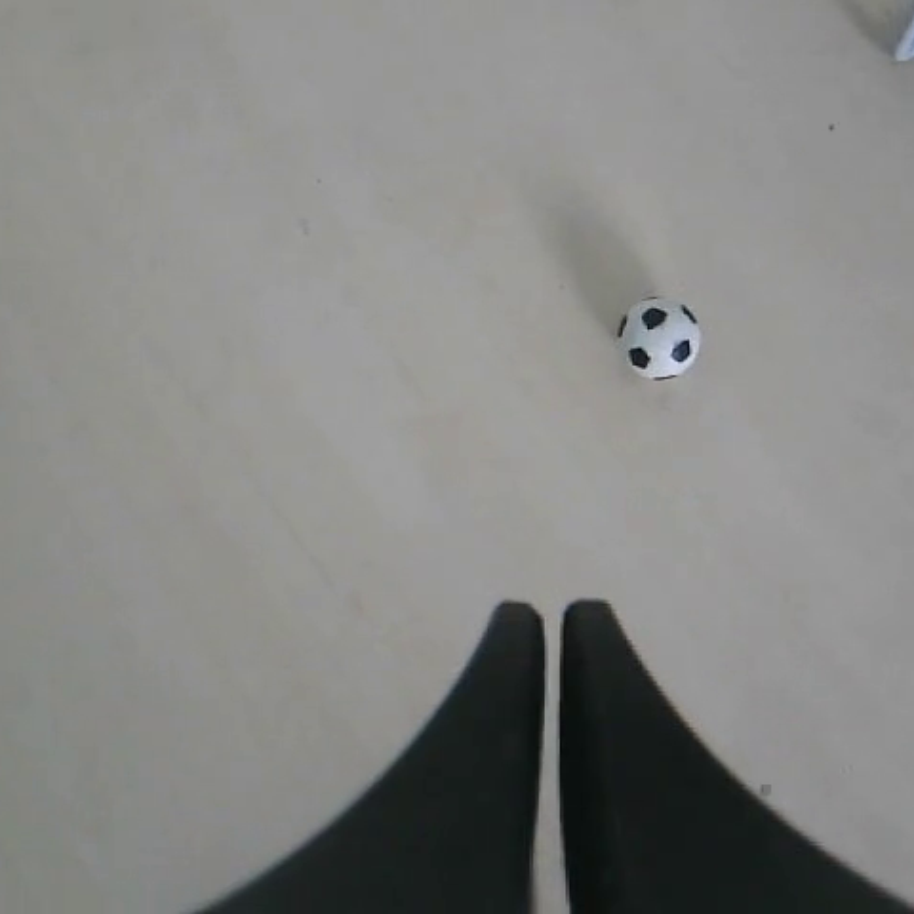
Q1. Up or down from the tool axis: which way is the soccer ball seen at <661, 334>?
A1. down

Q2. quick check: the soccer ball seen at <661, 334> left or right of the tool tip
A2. right

